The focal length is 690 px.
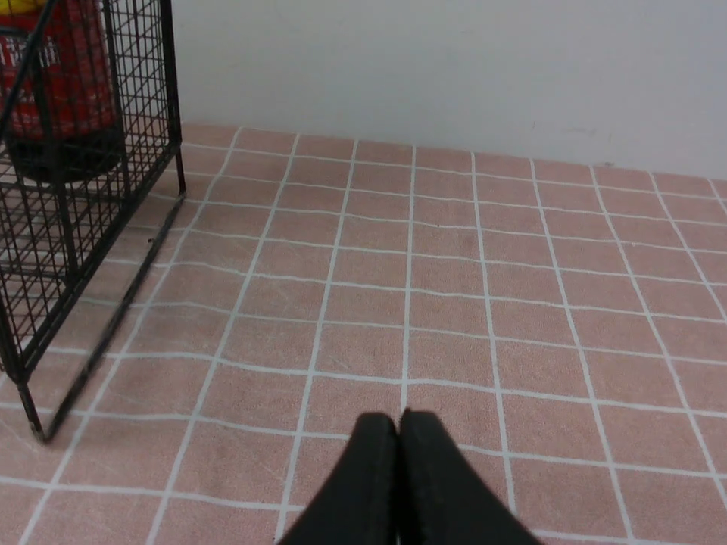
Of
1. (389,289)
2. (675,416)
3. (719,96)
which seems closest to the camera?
(675,416)

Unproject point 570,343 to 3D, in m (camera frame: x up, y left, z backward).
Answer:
(-0.040, -0.118, -0.390)

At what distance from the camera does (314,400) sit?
340 millimetres

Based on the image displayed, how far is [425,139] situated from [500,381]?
307 mm

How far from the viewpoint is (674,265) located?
468 millimetres

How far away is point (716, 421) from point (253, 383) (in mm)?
235

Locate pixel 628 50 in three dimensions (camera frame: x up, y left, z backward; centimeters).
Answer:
(17.5, -20.9, -54.2)

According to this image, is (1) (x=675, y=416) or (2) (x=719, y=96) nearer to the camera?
(1) (x=675, y=416)

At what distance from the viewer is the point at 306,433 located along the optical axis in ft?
1.054

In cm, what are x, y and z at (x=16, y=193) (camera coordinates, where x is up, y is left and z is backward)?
(5.6, 24.5, -49.3)

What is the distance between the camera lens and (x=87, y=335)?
36.7 cm

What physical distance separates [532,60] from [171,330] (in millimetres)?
363

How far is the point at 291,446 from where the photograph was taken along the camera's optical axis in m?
0.315

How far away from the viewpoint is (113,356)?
14.04 inches

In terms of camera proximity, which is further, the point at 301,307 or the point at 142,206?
the point at 142,206

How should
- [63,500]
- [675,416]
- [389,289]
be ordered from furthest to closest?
1. [389,289]
2. [675,416]
3. [63,500]

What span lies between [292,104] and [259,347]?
29.7cm

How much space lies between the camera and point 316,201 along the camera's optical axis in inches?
19.99

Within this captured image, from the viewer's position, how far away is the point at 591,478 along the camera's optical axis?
0.309 meters

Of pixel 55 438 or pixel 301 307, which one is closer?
pixel 55 438

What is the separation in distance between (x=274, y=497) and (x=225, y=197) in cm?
26.9

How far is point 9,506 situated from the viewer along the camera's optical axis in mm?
281

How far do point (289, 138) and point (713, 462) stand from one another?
1.357 feet
